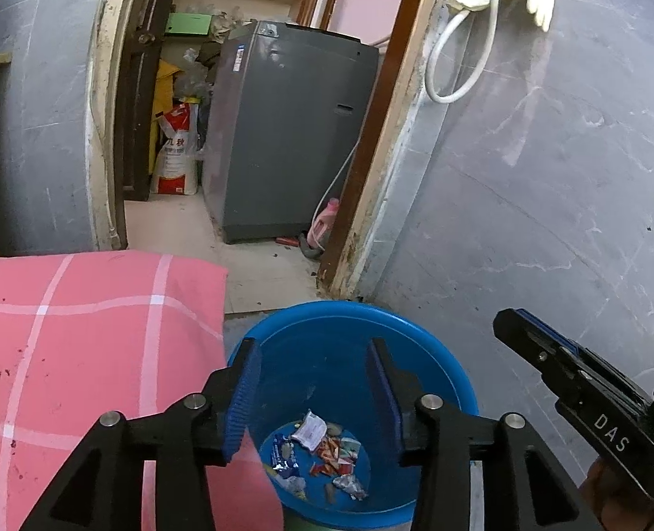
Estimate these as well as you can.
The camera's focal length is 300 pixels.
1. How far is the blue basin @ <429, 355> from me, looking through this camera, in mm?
339 millimeters.
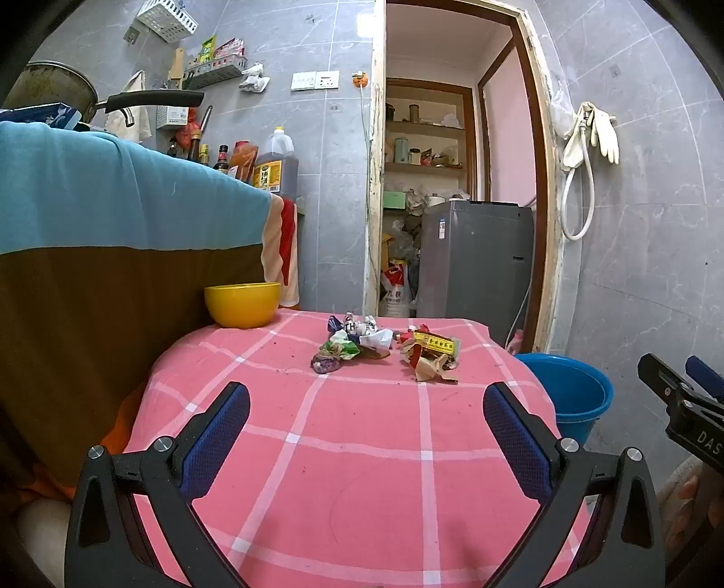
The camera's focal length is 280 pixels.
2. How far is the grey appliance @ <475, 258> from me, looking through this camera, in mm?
1247 millimeters.
